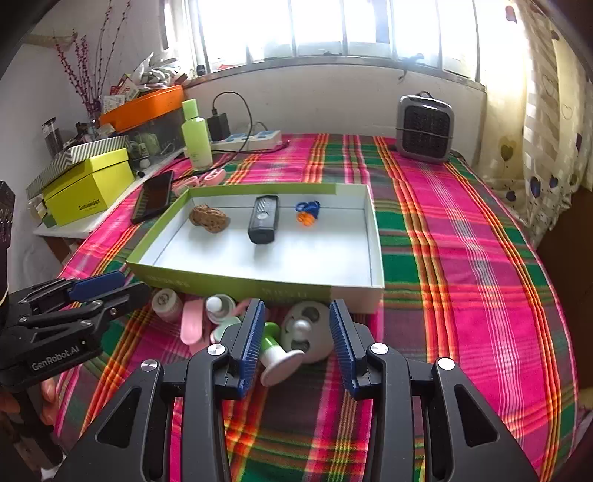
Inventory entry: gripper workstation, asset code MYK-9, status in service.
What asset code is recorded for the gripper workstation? The recorded asset code is MYK-9.
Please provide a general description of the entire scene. A table covered with a brightly coloured plaid cloth stands near a window, and a shallow white box with green edges holding a few small objects rests upon it. Several small items lie in front of the box, while a green bottle, a power strip and a dark boxy device are placed farther back. Black robotic grippers with blue-tipped jaws extend into view from the bottom and the left.
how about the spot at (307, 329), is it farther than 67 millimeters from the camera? Yep.
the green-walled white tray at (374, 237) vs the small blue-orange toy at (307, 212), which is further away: The small blue-orange toy.
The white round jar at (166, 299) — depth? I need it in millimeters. 175 millimeters.
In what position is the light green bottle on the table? Standing upright
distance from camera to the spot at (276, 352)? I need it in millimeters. 132 millimeters.
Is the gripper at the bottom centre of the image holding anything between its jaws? No, its jaws are open and nothing is gripped between them.
